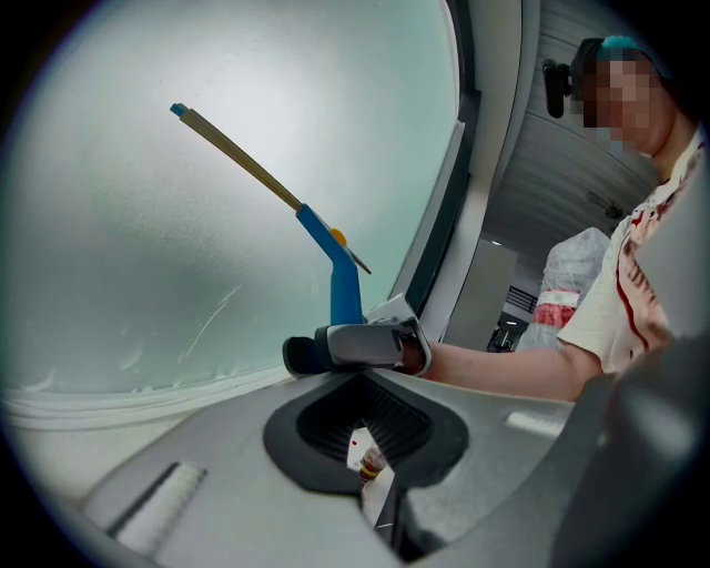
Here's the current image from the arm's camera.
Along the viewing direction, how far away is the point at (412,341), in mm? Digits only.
187
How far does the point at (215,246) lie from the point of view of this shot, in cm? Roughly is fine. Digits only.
11
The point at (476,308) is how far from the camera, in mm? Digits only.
1291
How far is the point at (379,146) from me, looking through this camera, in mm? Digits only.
233
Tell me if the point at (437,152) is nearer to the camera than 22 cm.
no
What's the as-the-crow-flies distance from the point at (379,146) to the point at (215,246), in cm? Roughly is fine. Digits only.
28
